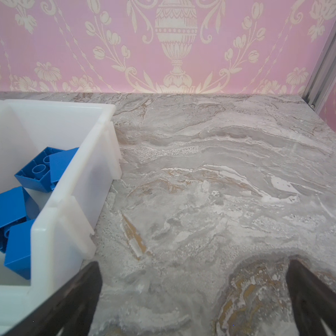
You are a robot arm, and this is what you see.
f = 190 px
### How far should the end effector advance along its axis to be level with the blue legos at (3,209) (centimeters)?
6.8 cm

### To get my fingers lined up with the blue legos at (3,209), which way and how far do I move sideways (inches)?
left 6.3 in

